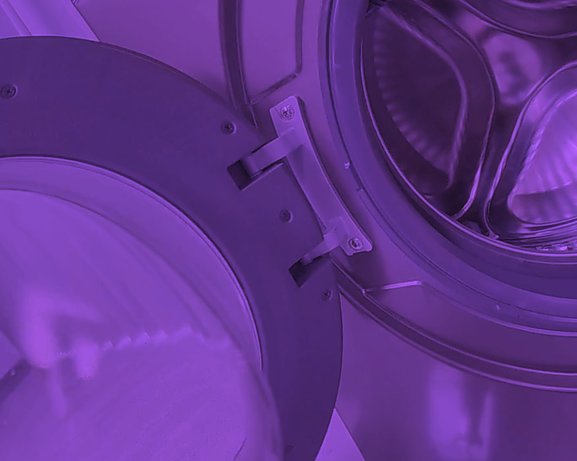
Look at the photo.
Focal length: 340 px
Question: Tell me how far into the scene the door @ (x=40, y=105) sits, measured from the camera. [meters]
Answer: 0.169 m

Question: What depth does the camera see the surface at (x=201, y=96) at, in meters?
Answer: 0.210 m

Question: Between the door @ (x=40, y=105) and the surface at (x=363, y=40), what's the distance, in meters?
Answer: 0.198 m

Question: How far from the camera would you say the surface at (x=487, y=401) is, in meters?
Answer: 0.283 m

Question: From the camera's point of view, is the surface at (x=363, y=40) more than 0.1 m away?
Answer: Yes

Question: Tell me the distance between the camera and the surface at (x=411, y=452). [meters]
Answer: 0.369 m

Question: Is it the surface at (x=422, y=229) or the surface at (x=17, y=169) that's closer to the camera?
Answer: The surface at (x=17, y=169)

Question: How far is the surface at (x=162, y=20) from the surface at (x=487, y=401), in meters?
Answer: 0.430 m

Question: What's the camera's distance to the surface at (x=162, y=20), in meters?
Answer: 0.243 m

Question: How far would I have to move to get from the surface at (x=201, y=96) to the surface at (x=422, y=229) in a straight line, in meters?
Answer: 0.177 m

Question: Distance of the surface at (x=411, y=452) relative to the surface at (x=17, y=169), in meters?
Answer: 0.495 m

